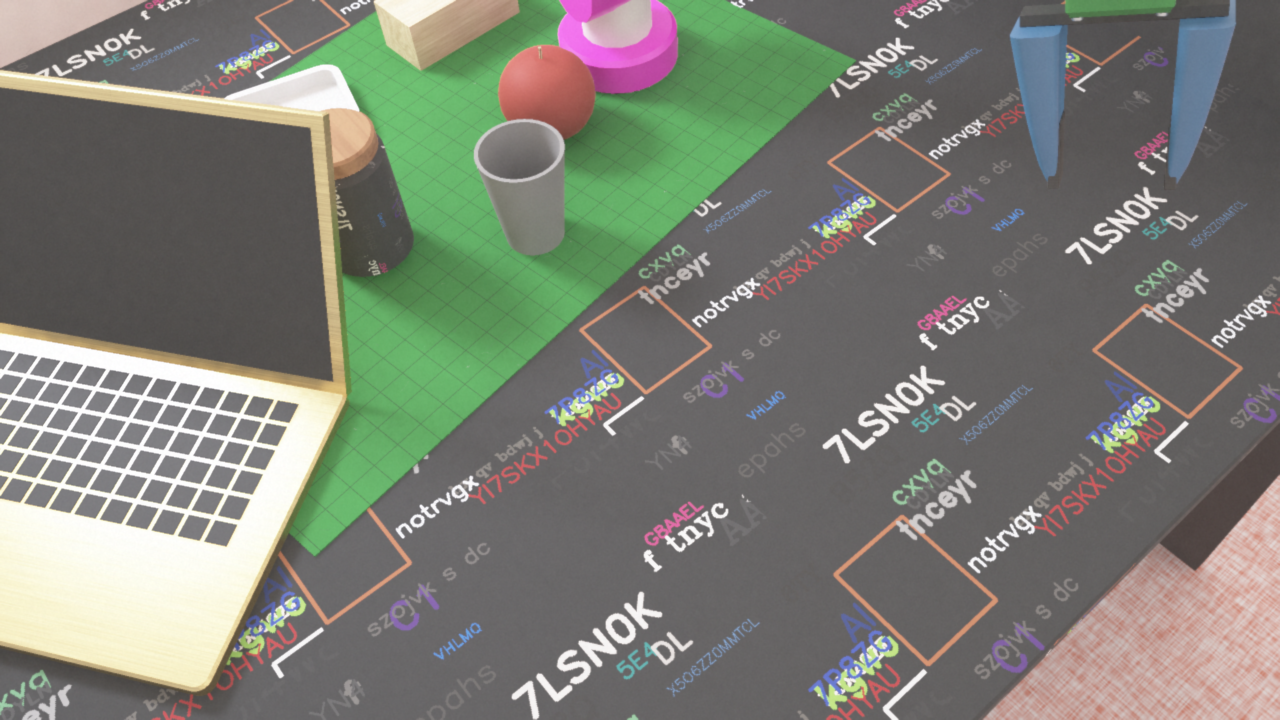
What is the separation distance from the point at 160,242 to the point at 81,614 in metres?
0.246

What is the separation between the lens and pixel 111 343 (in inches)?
30.25

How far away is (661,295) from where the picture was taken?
0.793 metres

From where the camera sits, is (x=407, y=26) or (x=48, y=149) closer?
(x=48, y=149)

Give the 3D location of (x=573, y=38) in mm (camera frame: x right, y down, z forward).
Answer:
(-58, -279, 921)

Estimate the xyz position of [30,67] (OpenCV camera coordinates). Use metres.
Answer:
(-0.575, -0.276, 0.999)

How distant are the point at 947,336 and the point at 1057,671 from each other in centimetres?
65.0

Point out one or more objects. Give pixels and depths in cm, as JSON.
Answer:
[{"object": "cup", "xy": [530, 198], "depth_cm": 76.2}]

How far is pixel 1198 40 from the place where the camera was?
0.451m

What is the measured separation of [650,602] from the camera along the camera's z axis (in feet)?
2.135

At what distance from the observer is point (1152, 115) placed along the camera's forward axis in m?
0.877

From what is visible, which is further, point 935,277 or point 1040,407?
point 935,277

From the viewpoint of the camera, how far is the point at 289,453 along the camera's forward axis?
713mm

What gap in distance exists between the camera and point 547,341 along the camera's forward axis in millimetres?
772

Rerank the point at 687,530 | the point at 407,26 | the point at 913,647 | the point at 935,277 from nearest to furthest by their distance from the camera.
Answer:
the point at 913,647, the point at 687,530, the point at 935,277, the point at 407,26

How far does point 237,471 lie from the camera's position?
0.707 metres

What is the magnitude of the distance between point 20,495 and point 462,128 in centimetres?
44.1

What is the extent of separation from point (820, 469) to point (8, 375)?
0.582 meters
